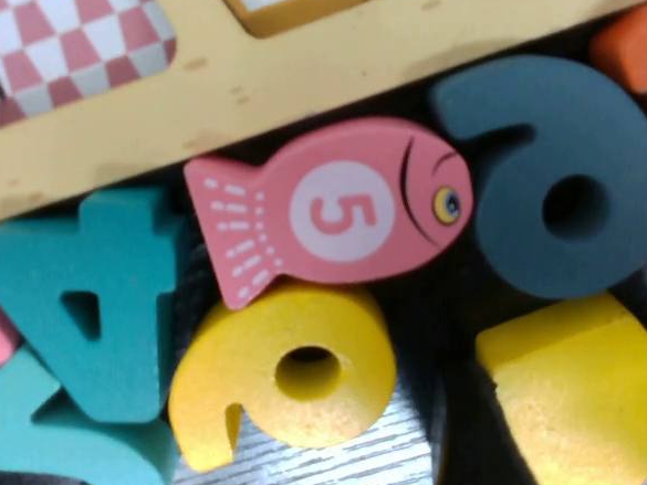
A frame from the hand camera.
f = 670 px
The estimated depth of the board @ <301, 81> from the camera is 9.6 cm.
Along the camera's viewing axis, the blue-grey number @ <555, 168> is 9.7 cm out.
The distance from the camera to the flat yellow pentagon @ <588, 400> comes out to 10.8 cm.
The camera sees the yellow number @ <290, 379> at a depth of 11.1 cm.
